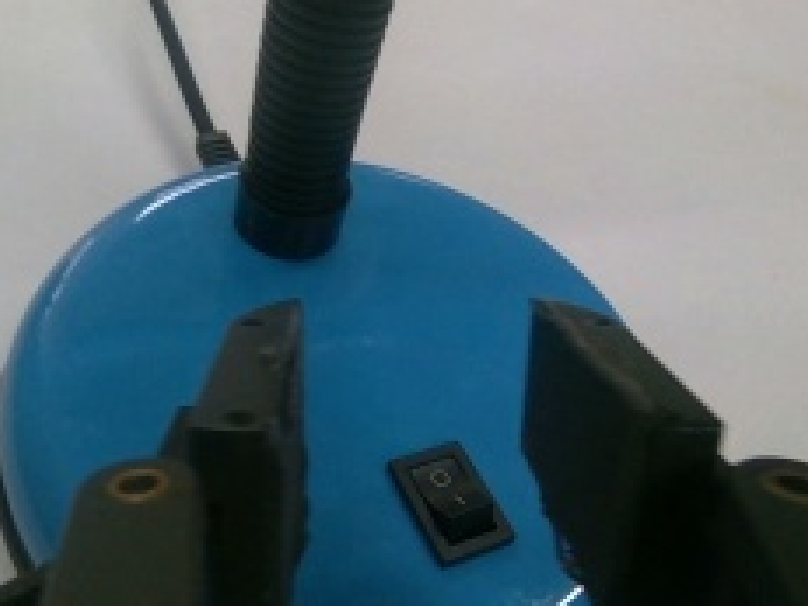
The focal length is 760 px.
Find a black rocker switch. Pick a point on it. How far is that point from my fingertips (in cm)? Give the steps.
Where the fingertips would meet: pixel (407, 367), depth ≈ 11.2 cm
Black rocker switch: pixel (456, 509), depth ≈ 12.7 cm
Ahead = object depth - fingertip depth = 12.7 - 11.2 = 1.5 cm
Right of the fingertips ≈ 1.0 cm
Down from the fingertips ≈ 2.4 cm
Total distance = √(ahead² + right² + down²) = √(1.5² + 1.0² + 2.4²) = 3.0 cm
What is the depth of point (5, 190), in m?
0.20
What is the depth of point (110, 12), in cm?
26.2
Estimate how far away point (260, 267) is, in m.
0.16
